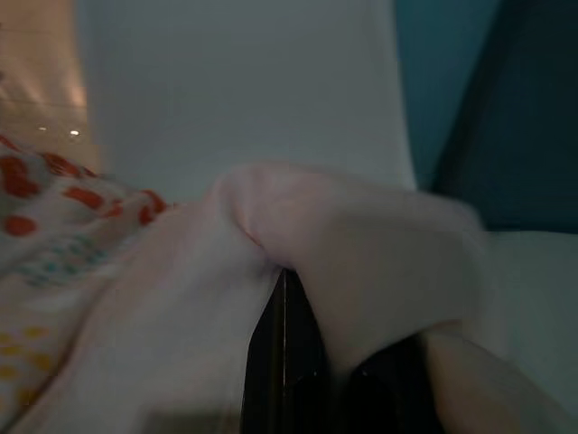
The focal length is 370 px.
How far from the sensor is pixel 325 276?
8.1 centimetres

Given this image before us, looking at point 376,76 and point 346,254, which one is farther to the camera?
point 376,76

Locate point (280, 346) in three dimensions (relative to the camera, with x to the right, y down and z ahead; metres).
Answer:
(-0.002, 0.026, 0.072)

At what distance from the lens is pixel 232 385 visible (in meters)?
0.082

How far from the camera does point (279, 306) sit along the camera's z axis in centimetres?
8.0

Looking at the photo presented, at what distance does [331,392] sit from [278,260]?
4.0 centimetres

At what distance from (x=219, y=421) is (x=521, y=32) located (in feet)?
1.471

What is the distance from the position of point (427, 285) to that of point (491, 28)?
0.469m

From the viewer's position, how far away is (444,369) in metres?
0.067

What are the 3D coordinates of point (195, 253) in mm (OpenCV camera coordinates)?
(-27, 12, 106)

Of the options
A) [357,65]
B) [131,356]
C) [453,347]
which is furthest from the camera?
[357,65]

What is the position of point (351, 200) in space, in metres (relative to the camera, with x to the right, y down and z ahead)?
(0.017, -0.003, 0.099)

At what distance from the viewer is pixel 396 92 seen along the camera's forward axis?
41.3cm

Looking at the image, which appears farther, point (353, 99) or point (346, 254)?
point (353, 99)

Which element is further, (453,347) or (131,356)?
(131,356)

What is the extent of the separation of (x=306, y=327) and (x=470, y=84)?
0.500m

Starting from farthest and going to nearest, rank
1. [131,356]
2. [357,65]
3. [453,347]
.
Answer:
1. [357,65]
2. [131,356]
3. [453,347]

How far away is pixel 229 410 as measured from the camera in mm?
79

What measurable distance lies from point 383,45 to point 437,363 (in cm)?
38.5

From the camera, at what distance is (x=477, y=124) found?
451 millimetres

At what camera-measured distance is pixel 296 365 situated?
0.069m

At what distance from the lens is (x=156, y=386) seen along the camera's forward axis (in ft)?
0.293

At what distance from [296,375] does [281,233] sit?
0.041 meters
